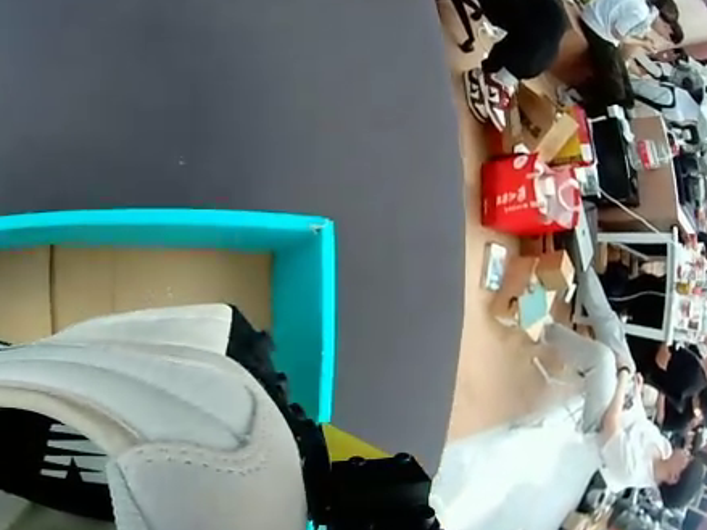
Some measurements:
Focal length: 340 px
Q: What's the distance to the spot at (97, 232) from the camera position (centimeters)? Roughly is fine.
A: From the look of it, the spot at (97, 232) is 17 cm from the camera.
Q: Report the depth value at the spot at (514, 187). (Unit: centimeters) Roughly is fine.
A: The spot at (514, 187) appears at a camera distance of 124 cm.
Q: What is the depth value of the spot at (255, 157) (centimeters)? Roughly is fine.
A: The range from the camera to the spot at (255, 157) is 30 cm.
